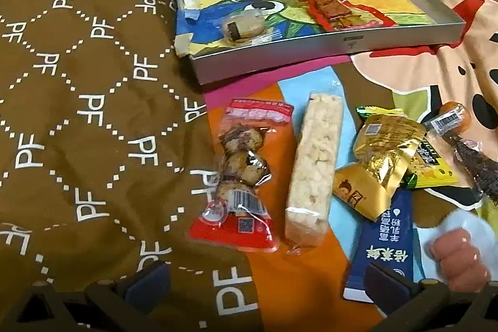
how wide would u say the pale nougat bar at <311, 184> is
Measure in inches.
1.1 in

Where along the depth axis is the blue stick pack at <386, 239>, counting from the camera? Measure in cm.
19.2 cm

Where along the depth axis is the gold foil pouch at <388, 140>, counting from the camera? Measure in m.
0.234 m

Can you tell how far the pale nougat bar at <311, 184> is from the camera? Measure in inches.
7.7 in

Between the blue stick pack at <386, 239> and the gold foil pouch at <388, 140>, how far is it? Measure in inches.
3.4 in

